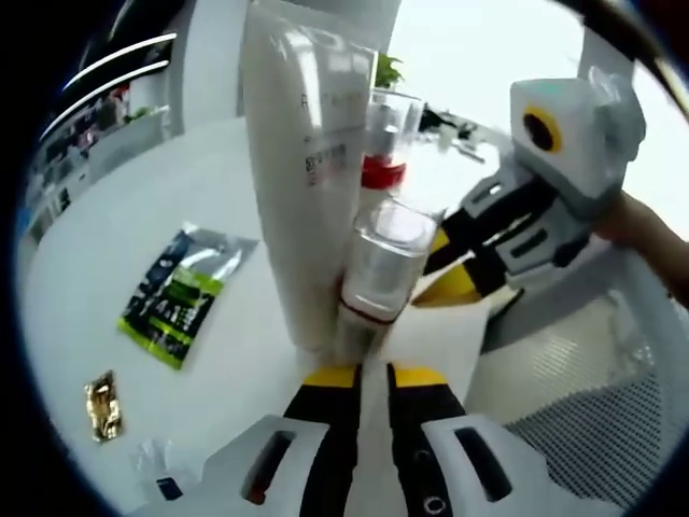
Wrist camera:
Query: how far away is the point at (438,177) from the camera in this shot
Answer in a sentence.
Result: Along the camera's viewing axis, the point at (438,177) is 0.474 metres out.
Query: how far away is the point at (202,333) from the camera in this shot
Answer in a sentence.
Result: Along the camera's viewing axis, the point at (202,333) is 0.150 metres out.
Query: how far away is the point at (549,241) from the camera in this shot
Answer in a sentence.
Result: Along the camera's viewing axis, the point at (549,241) is 0.098 metres out.
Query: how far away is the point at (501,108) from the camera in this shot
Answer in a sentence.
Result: Along the camera's viewing axis, the point at (501,108) is 1.396 metres out.
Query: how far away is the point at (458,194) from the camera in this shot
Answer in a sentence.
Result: Along the camera's viewing axis, the point at (458,194) is 0.423 metres out.
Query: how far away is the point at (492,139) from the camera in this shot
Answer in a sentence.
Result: Along the camera's viewing axis, the point at (492,139) is 1.495 metres out.
